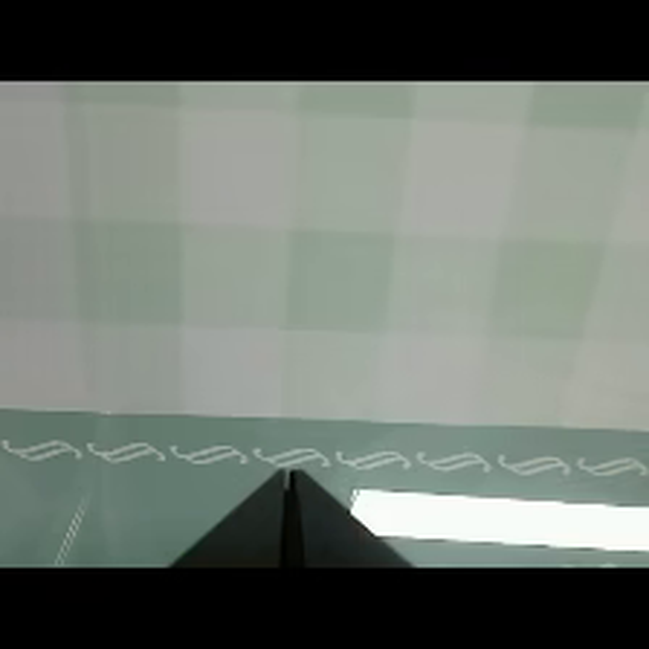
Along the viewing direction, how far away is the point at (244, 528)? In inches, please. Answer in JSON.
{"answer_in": 5.9}

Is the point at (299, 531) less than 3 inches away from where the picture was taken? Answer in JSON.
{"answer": false}

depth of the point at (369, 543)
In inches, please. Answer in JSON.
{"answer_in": 5.6}

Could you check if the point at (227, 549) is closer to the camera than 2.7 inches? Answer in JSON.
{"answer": false}

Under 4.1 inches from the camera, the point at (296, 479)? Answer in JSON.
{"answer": false}

